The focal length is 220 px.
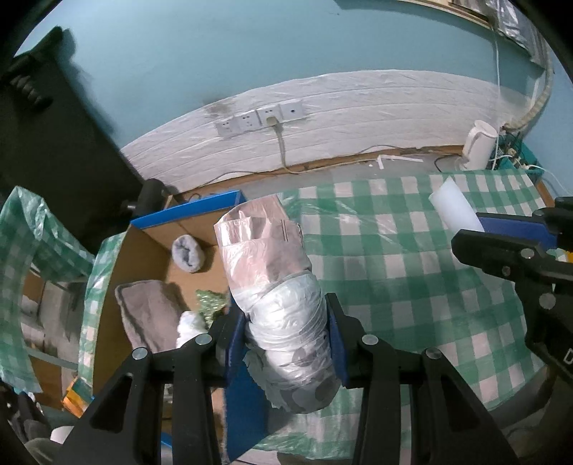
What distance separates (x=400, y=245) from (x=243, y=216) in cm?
26.2

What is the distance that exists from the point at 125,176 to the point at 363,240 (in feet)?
3.420

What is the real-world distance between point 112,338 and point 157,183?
33.10 inches

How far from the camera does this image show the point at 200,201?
27.9 centimetres

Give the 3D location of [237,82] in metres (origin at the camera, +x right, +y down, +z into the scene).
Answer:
(-0.163, -0.546, 0.598)

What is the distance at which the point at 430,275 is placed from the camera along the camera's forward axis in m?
0.263

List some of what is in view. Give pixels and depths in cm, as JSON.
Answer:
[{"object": "blue-sided cardboard box", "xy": [186, 218], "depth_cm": 31.0}, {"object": "fuzzy grey towel", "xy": [147, 315], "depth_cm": 27.0}, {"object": "green-checked tablecloth", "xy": [412, 286], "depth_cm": 26.1}]

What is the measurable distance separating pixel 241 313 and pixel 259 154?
882mm

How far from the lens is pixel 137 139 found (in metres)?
0.730

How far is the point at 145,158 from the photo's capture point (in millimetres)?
825

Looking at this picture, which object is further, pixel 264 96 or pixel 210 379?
pixel 264 96

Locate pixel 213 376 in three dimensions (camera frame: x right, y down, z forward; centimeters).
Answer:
(-2.6, 5.0, 6.7)

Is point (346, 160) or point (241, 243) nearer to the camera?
point (241, 243)

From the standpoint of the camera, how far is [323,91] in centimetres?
63.8

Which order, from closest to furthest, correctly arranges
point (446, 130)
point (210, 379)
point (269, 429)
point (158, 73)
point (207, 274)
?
point (210, 379) → point (269, 429) → point (207, 274) → point (158, 73) → point (446, 130)

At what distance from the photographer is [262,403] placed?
21.6cm

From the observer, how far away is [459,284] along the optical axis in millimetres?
244

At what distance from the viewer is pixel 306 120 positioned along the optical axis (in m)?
0.745
